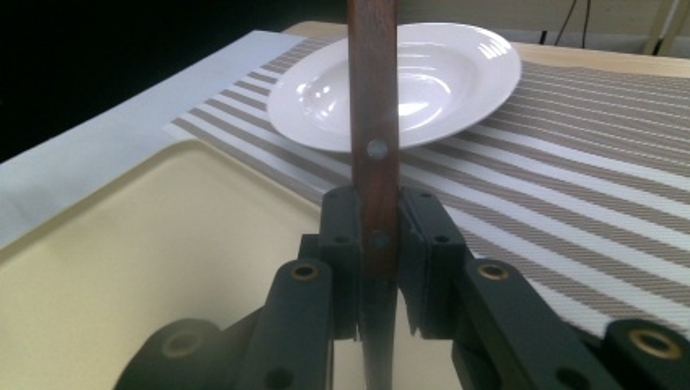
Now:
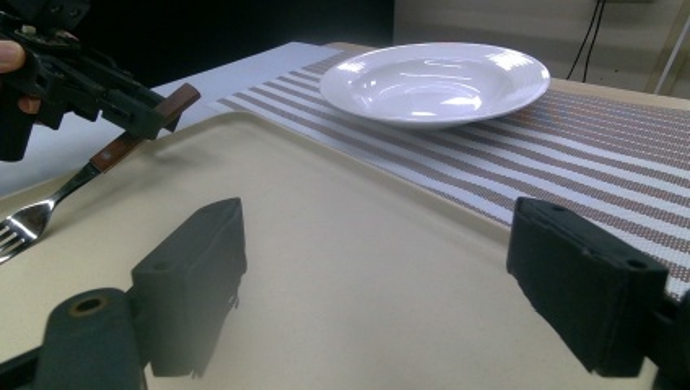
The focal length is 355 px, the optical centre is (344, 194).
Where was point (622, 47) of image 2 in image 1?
out of view
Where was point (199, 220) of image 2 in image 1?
on the gripper
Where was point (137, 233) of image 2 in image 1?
[85, 312]
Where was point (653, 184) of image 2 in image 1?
[637, 197]
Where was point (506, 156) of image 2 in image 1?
[474, 172]
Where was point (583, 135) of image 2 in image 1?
[562, 132]
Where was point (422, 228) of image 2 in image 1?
hidden
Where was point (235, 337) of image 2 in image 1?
out of view
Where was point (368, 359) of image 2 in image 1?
out of view
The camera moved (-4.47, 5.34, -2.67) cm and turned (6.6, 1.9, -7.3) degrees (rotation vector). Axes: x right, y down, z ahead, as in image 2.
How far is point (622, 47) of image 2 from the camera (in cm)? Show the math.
Same point in image 1: out of view, so can't triangulate
Depth: about 115.0 cm
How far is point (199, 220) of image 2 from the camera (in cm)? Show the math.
Same point in image 1: it moves with the camera, so can't triangulate
Depth: about 8.3 cm
